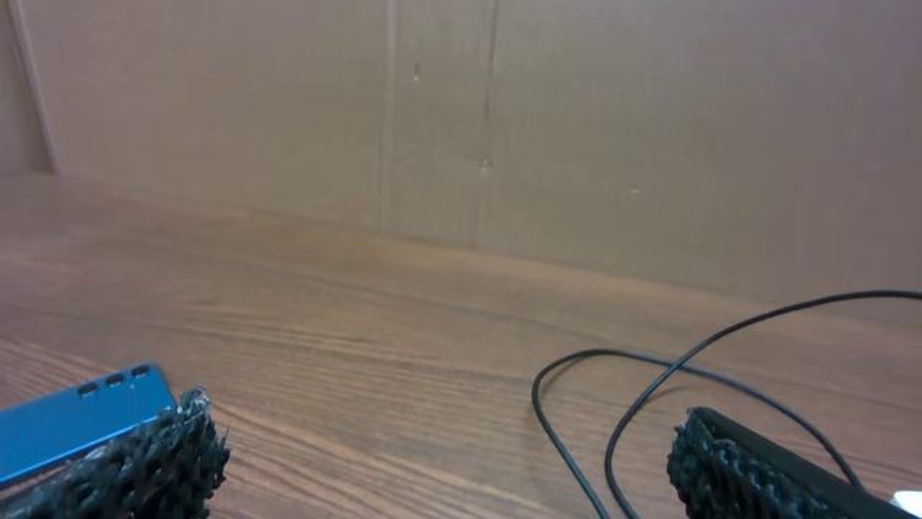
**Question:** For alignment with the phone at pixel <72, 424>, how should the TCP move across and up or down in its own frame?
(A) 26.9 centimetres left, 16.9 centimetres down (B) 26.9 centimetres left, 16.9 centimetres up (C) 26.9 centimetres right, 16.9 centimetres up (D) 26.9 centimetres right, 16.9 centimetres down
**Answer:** A

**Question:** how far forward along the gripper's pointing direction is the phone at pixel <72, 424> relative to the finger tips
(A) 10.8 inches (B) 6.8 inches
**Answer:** B

